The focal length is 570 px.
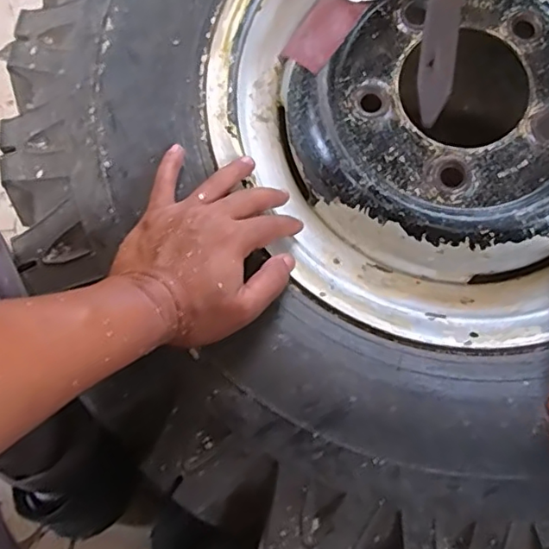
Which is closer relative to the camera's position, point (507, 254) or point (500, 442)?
point (500, 442)

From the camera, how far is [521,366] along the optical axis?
408 mm

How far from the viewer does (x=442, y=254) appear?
0.456 meters

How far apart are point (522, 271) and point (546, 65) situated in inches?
7.23

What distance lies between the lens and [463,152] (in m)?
0.460

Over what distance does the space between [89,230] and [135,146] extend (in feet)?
0.239

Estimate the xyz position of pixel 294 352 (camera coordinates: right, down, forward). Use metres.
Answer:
(0.017, 0.053, 0.419)

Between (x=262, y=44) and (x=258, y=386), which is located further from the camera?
(x=262, y=44)

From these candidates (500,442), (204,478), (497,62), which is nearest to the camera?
(500,442)

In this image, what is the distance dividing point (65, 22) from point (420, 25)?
30.8 centimetres

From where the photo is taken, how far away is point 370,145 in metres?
0.477

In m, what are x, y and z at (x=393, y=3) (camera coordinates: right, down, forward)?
(0.110, -0.250, 0.484)

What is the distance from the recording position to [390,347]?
16.77 inches

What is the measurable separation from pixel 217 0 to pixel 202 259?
243 mm

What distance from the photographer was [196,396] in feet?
1.397

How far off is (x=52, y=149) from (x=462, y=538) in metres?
0.414

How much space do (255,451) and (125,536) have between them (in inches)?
11.68

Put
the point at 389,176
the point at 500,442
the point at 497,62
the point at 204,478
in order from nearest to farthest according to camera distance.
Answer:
the point at 500,442
the point at 204,478
the point at 389,176
the point at 497,62

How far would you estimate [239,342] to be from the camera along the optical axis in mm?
427

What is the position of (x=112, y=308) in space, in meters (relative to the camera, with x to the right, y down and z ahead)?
(-0.092, 0.017, 0.354)

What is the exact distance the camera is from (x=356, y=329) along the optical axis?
0.433 m

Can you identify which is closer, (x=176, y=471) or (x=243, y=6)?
(x=176, y=471)

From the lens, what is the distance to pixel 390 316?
17.41 inches
